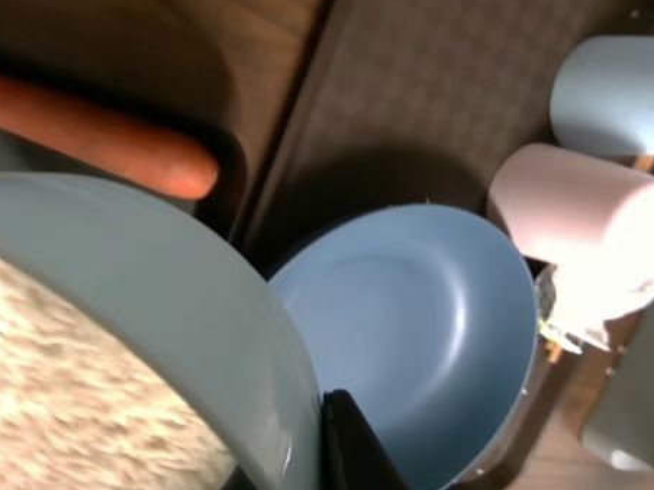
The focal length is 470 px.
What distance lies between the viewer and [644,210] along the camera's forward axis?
0.243m

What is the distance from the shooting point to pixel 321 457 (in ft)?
0.257

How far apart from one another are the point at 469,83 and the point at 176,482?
0.842 ft

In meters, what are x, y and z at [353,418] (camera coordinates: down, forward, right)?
(0.029, 0.078, 0.004)

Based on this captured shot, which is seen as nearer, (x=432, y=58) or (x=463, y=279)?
(x=432, y=58)

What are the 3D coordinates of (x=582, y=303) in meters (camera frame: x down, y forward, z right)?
(0.040, 0.326, 0.175)

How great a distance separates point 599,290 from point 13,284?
0.341m

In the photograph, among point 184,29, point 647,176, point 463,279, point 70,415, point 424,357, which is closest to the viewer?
point 70,415

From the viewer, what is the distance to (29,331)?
0.101 metres

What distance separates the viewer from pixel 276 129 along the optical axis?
24.4cm

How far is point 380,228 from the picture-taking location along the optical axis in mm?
258

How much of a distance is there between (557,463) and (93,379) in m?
0.472

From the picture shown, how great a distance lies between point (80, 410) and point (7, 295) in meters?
0.030

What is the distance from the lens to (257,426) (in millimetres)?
63

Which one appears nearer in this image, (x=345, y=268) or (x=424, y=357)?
(x=345, y=268)

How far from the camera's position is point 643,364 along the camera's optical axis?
0.417 metres

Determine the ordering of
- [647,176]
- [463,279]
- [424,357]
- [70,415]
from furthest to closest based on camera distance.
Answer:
1. [424,357]
2. [463,279]
3. [647,176]
4. [70,415]

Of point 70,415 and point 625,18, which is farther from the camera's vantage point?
point 625,18

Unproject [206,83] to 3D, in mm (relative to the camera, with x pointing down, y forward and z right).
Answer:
(-78, 225, -58)

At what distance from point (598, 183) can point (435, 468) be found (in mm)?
207

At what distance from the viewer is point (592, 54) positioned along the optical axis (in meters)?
0.293

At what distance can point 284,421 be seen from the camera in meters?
0.070

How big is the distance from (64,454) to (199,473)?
31 mm
